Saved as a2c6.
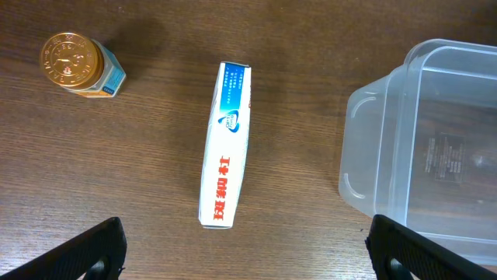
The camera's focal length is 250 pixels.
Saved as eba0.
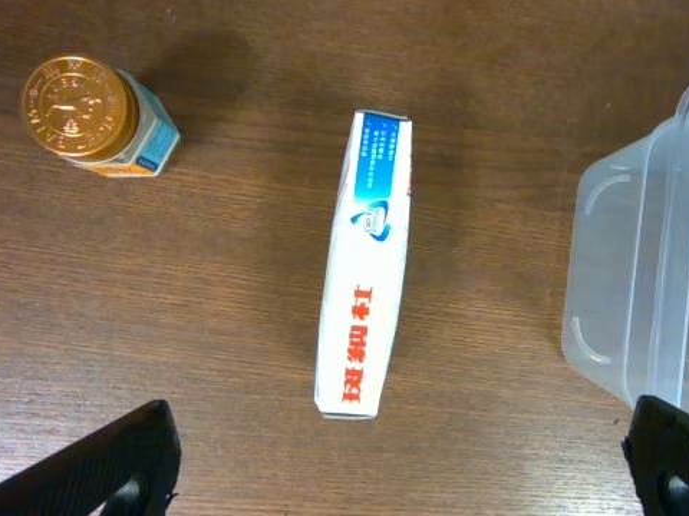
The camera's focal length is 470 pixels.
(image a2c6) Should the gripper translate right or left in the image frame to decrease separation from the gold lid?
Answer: left
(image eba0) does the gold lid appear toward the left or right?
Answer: left
